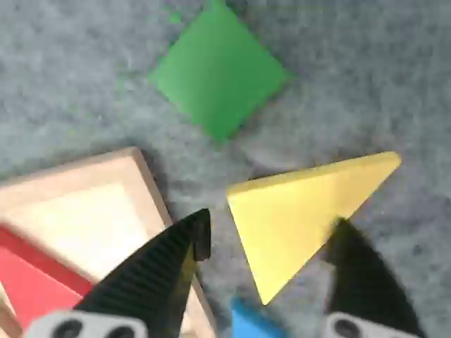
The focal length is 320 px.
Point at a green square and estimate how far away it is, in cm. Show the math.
Position in the image: (218, 70)
Endpoints: (180, 33), (254, 110)
Apparent size = √((254 − 180)² + (110 − 33)²) = 107 px
True size ≈ 3.7 cm
Depth = focal length × true size ÷ apparent size = 320 × 3.7 ÷ 107 = 11.1 cm
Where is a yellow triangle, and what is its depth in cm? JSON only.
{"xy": [304, 210], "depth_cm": 13.2}
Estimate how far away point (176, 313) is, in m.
0.093
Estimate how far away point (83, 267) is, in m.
0.169
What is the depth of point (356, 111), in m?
0.128
